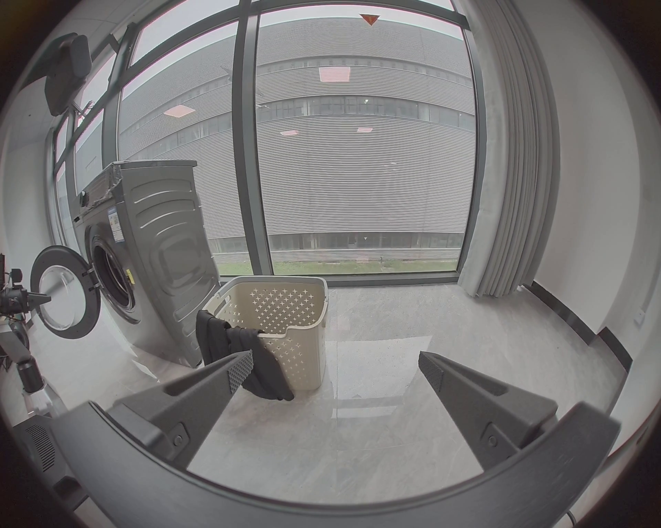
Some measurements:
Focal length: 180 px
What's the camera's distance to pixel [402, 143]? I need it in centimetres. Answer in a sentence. The camera sees pixel [402, 143] at a depth of 90.0 cm.
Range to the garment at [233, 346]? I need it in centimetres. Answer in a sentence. The depth of the garment at [233, 346] is 42.5 cm.
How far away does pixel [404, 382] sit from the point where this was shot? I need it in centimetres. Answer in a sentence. The range from the camera to pixel [404, 382] is 57.5 cm.
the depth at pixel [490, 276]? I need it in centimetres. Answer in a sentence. The picture puts pixel [490, 276] at a depth of 90.3 cm.
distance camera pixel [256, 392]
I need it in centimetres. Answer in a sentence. The distance from the camera to pixel [256, 392] is 47.8 cm.
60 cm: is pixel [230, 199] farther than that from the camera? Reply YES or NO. YES
